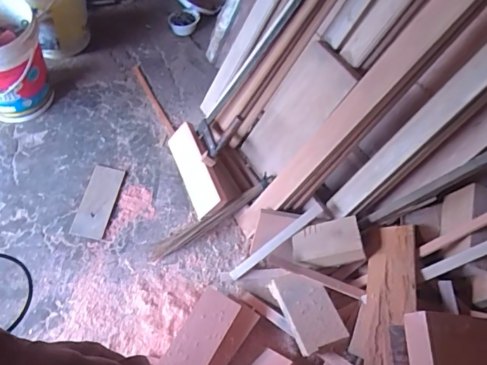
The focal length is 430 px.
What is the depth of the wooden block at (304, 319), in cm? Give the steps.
Opposite edges: (287, 272), (326, 349)
Actual size ≈ 22.8 cm
Size in pixels = sqrt((326 - 287)^2 + (349 - 272)^2) = 86 px
Depth = focal length * actual size / size in pixels = 430 * 22.8 / 86 = 114.0 cm
